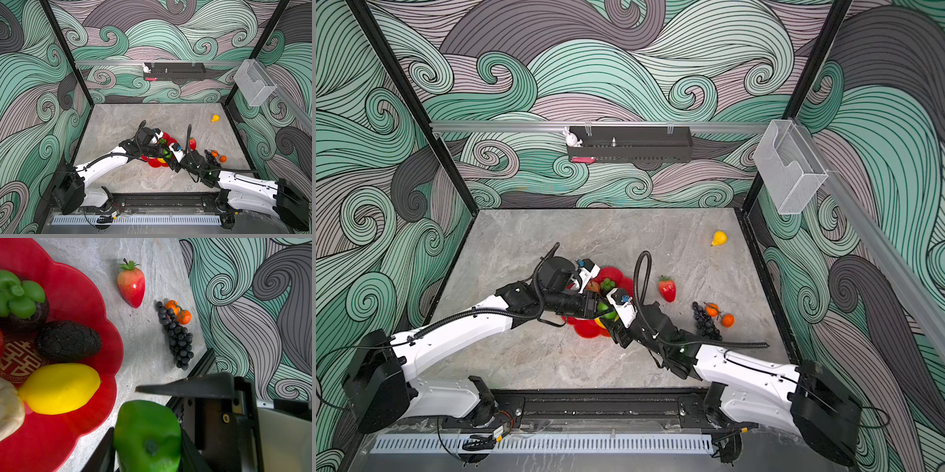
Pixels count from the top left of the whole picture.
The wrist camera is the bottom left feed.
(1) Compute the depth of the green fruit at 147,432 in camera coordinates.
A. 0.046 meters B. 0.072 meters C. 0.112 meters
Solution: B
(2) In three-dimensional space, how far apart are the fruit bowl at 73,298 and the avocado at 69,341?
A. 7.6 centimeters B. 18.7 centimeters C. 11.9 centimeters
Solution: A
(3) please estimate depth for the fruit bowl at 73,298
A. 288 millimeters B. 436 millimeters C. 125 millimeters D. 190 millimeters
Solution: D
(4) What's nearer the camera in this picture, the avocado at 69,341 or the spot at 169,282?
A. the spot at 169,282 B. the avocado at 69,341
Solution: B
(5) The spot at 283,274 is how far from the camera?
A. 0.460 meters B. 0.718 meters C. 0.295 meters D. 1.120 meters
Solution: A
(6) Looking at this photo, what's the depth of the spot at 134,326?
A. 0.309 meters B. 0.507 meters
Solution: A
